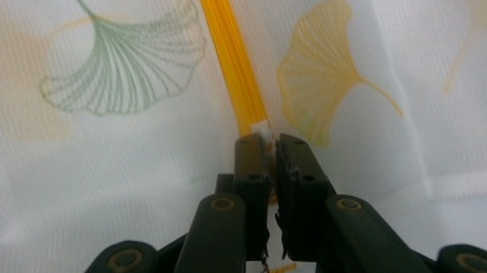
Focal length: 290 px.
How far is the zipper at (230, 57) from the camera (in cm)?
11.0
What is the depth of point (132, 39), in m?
0.11
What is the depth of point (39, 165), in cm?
10.9
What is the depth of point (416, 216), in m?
0.13
